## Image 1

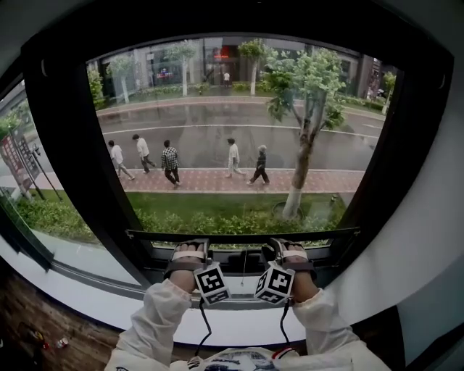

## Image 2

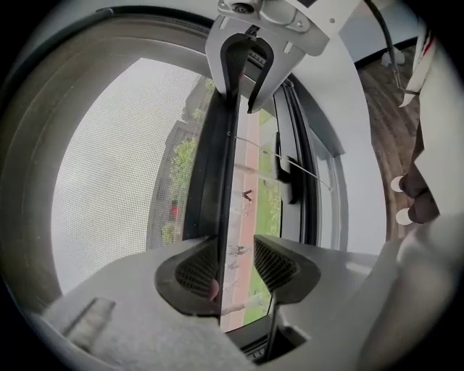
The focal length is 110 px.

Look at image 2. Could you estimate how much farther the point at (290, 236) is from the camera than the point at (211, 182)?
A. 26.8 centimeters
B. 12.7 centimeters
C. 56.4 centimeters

B

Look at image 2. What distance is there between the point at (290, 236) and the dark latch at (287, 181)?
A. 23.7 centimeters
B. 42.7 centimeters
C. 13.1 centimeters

C

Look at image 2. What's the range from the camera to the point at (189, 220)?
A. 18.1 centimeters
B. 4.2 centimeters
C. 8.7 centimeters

C

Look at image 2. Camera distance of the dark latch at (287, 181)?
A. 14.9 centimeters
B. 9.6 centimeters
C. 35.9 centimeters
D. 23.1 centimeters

D

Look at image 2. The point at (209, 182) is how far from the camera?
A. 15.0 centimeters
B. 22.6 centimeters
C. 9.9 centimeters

C

